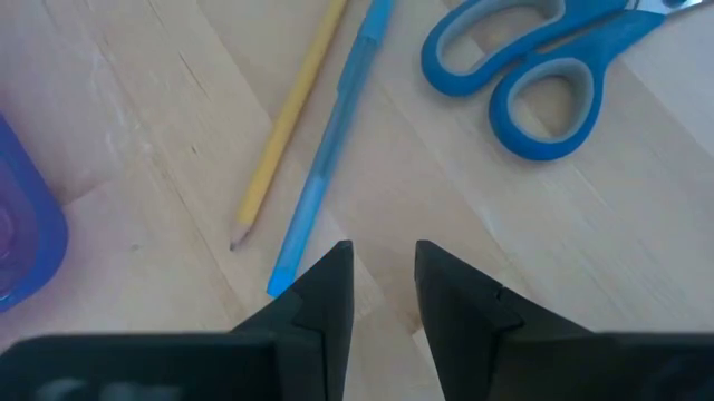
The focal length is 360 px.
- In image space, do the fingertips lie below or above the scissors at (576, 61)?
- In the image, the fingertips are below the scissors at (576, 61).
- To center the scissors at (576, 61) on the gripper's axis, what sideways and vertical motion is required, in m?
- You'd move 0.073 meters right and 0.057 meters up.
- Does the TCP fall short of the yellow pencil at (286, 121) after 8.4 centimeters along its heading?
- Nope.
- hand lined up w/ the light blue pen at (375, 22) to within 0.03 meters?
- Nope.
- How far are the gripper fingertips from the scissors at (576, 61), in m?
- The gap is 0.107 meters.
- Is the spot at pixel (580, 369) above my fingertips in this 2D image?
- Nope.
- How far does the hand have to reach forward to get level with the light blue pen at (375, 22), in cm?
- Looks like 7.0 centimeters.
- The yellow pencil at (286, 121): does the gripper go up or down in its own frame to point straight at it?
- The gripper should go up.
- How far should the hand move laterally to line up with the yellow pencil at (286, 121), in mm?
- Around 38 millimeters left.
